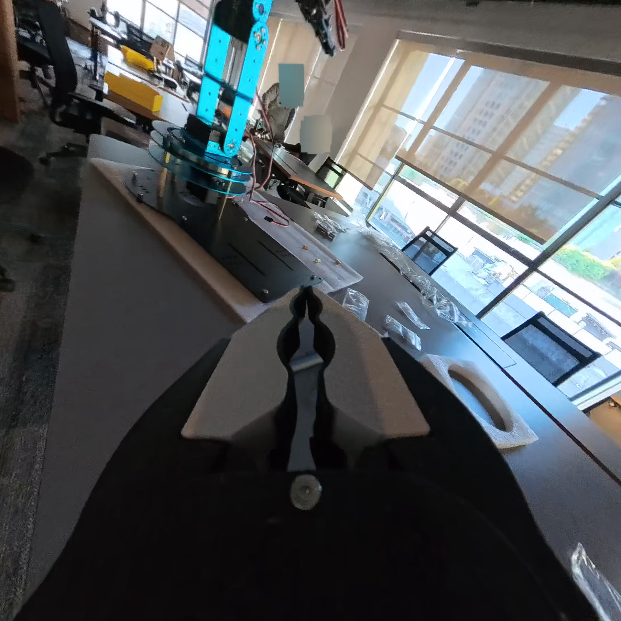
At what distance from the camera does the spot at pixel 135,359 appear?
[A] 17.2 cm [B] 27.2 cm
A
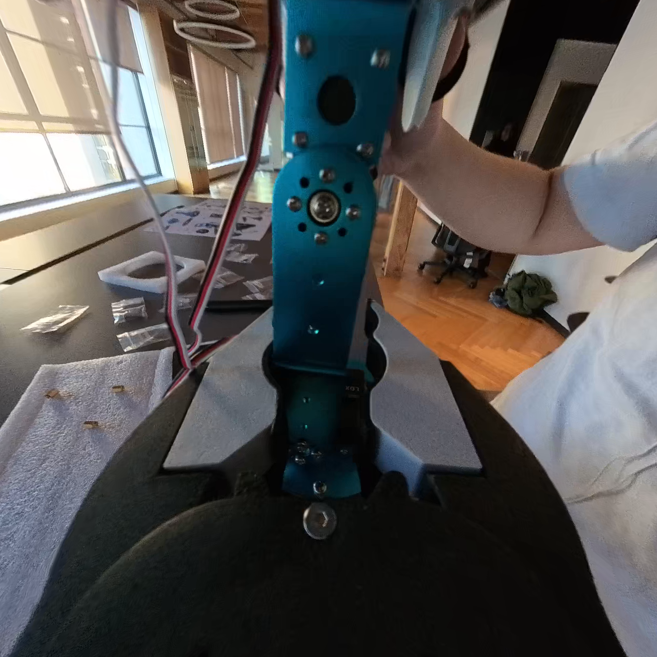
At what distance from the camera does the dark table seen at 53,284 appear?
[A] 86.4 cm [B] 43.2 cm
B
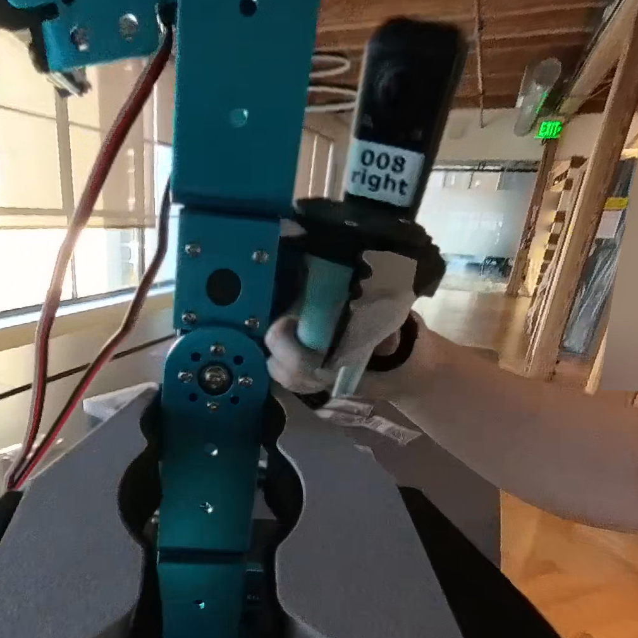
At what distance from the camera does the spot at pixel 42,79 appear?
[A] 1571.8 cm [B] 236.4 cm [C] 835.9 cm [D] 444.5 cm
D
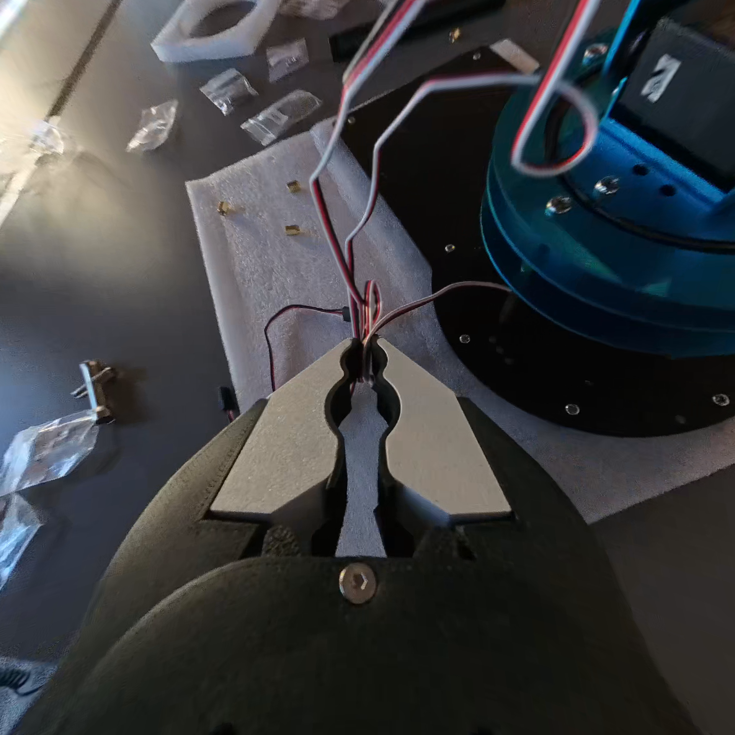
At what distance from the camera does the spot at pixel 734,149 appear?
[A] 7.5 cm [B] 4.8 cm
A
